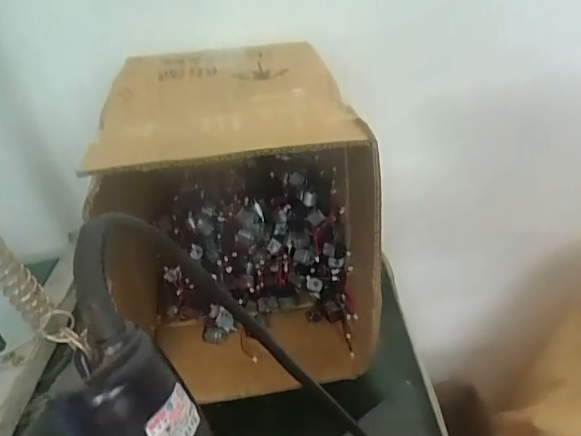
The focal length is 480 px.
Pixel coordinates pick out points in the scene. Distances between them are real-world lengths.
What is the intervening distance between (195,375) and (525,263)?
0.693 metres

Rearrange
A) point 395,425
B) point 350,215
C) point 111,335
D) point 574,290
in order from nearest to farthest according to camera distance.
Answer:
point 111,335 → point 395,425 → point 350,215 → point 574,290

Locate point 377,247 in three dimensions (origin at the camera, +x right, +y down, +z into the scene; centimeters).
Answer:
(7.4, 2.5, 41.7)

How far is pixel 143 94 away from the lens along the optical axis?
1.536ft

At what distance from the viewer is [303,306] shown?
1.961ft

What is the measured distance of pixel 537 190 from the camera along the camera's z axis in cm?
86.3

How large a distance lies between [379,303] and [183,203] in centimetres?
28.9

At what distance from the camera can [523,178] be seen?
84.6 cm

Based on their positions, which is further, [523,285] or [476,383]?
[476,383]

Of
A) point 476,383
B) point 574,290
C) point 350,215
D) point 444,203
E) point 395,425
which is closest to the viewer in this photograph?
point 395,425

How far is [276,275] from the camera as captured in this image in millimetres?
612

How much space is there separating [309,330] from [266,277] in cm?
9.3

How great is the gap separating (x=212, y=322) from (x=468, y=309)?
0.582 metres

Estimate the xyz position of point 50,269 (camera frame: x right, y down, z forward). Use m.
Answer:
(-0.366, 0.078, 0.723)

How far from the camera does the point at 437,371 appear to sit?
3.338 feet

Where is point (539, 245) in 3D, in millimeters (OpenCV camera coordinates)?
(460, 50, 916)

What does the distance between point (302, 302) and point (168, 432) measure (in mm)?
453

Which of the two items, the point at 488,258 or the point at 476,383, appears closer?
the point at 488,258

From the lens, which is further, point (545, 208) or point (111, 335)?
point (545, 208)

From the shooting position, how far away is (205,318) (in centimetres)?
56.7

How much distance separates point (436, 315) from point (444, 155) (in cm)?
32.4

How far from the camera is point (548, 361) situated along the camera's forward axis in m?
0.865

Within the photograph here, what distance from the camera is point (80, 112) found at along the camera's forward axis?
0.660 m
